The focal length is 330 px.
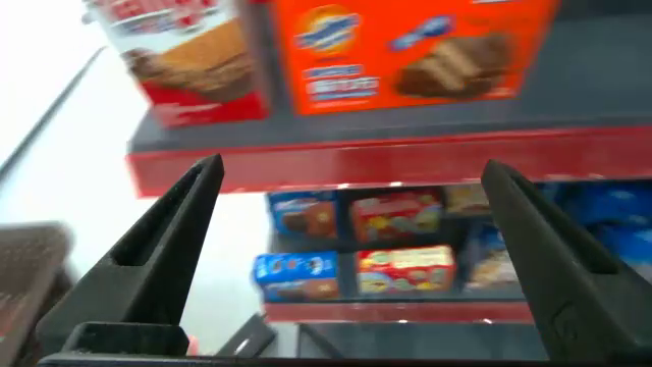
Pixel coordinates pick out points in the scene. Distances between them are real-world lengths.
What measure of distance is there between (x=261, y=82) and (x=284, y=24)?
53mm

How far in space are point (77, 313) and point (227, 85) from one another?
0.218m

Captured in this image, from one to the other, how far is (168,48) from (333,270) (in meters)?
0.398

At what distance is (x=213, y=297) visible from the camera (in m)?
1.156

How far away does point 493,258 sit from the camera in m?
0.485

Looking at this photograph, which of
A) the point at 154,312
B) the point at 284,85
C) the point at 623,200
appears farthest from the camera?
the point at 623,200

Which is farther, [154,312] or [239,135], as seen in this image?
[239,135]

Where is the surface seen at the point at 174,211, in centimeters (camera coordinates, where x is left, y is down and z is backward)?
(4.6, 0.7, -10.2)

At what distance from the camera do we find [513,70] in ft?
0.810

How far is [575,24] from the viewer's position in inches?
12.65

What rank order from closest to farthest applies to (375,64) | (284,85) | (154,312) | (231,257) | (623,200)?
(154,312)
(375,64)
(284,85)
(623,200)
(231,257)

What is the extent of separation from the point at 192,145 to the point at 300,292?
356 mm

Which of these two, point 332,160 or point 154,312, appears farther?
point 332,160

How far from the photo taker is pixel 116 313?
7.0 centimetres

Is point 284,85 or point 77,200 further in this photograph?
point 77,200

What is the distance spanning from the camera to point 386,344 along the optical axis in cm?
90.0

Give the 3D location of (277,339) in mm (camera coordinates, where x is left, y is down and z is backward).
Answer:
(147, 464, -1031)

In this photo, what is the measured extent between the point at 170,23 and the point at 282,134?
106mm

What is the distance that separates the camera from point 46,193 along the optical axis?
1492mm

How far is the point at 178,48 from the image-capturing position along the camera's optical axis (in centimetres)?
23.4

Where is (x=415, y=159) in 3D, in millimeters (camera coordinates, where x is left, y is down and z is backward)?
(-70, -22, -263)

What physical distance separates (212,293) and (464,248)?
3.018 feet

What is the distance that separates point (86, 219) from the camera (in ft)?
4.565
